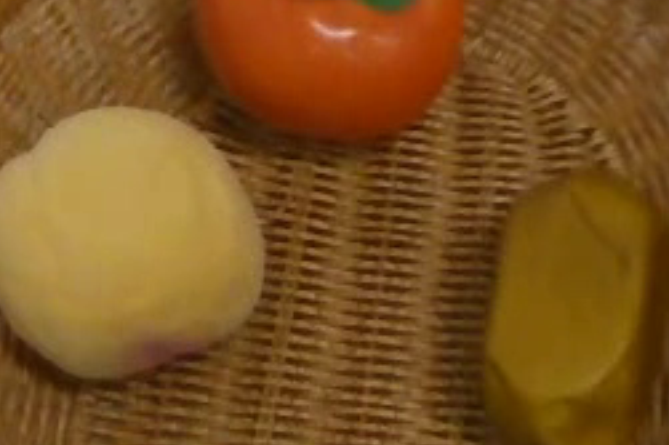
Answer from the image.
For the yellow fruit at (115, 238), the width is 8 centimetres.
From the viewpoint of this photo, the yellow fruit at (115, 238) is 45 centimetres away.
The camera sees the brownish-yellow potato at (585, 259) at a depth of 46 centimetres.
